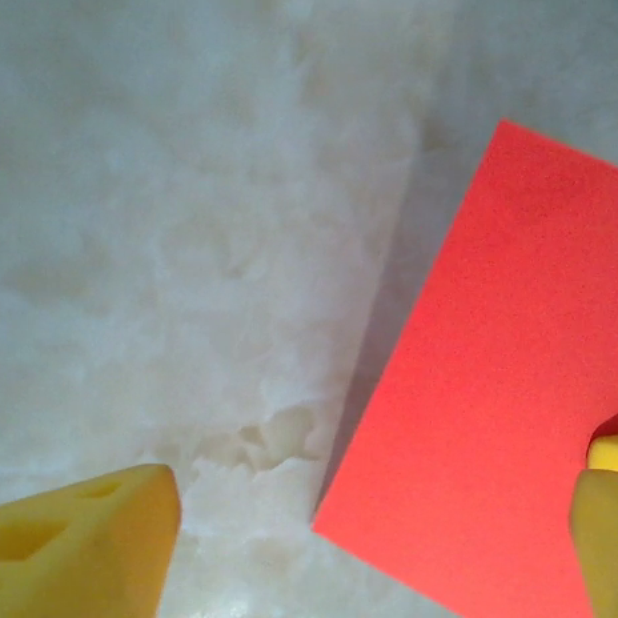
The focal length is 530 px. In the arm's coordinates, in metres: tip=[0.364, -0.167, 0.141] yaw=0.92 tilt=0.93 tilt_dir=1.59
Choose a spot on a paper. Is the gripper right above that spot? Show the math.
Paper: pixel (538, 405)
Going straight down, the gripper lands at: (107, 414)
Error right in the picture ≈ 0.126 m
Error up in the picture ≈ 0.001 m
Picture right, in the arm's axes = (cos(yaw), sin(yaw)) = (cos(0.92), sin(0.92)) = (0.606, 0.796)
Picture up, in the arm's axes = (-sin(yaw), cos(yaw)) = (-0.796, 0.606)
Move = error right × picture right + error up × picture up = 0.126 × (0.606, 0.796) + 0.001 × (-0.796, 0.606) = (0.076, 0.101) m
Target = tip + move = (0.364, -0.167) + (0.076, 0.101) = (0.440, -0.066) m
Distance to move = √(0.076² + 0.101²) = 0.126 m
Lined up (within 0.02 m)? 0.126 ≥ 0.02, so no
